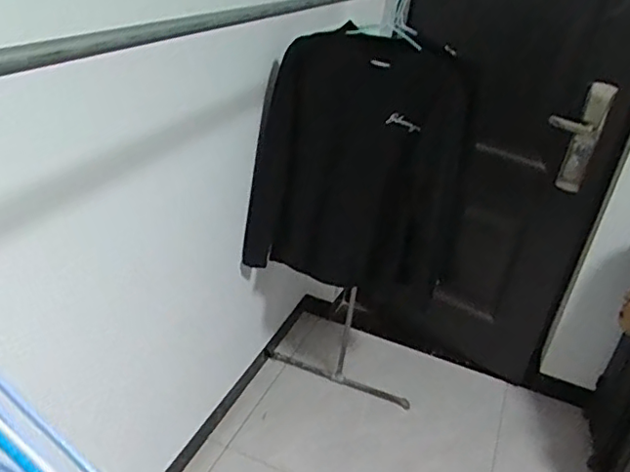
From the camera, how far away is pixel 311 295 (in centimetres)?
244.7

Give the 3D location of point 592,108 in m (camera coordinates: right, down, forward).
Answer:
(0.924, -0.425, 1.957)

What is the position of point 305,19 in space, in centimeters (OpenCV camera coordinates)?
(-2.5, -55.6, 151.1)

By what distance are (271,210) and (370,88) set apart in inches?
18.09

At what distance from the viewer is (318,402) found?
2.152m

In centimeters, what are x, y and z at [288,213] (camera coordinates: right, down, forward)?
(-8.1, -7.1, 181.0)

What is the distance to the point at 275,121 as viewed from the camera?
5.373ft

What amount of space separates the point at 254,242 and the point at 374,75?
59.4 centimetres

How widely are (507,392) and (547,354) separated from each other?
205 millimetres

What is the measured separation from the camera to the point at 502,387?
7.253ft

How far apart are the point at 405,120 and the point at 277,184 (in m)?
0.421

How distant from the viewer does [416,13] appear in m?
2.683

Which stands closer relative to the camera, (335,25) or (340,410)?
(335,25)

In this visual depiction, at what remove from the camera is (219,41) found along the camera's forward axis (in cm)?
165.2

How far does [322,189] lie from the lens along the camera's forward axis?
1.787m

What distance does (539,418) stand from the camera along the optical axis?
6.933ft

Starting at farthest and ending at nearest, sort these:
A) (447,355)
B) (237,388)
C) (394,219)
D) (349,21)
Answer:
1. (447,355)
2. (237,388)
3. (394,219)
4. (349,21)

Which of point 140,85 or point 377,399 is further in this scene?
point 377,399

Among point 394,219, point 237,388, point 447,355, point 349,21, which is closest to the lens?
point 349,21

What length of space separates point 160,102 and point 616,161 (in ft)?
5.097

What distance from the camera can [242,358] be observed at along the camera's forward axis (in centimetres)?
214.1

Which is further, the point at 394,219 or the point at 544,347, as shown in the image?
the point at 544,347

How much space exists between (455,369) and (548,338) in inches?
15.05
